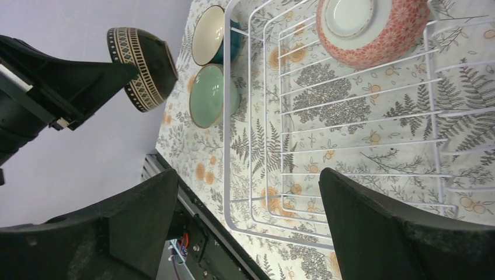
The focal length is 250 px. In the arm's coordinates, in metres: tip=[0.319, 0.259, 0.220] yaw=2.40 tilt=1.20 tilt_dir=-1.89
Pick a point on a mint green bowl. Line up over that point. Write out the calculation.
Mint green bowl: pixel (210, 96)
Where the gripper would land: (383, 175)
Gap right in the image ≈ -0.296 m
Gap up in the image ≈ 0.160 m
Image right, in the arm's axes = (cos(yaw), sin(yaw)) = (cos(2.40), sin(2.40)) = (-0.737, 0.675)
Image up, in the arm's axes = (-sin(yaw), cos(yaw)) = (-0.675, -0.737)
Move = gap right · image right + gap up · image up = -0.296 · (-0.737, 0.675) + 0.160 · (-0.675, -0.737) = (0.110, -0.318) m
Target = tip + move = (0.319, 0.259) + (0.110, -0.318) = (0.429, -0.059) m
Distance to move = √(0.110² + (-0.318)²) = 0.336 m
Lined up before moving (within 0.02 m)? 0.336 ≥ 0.02, so no
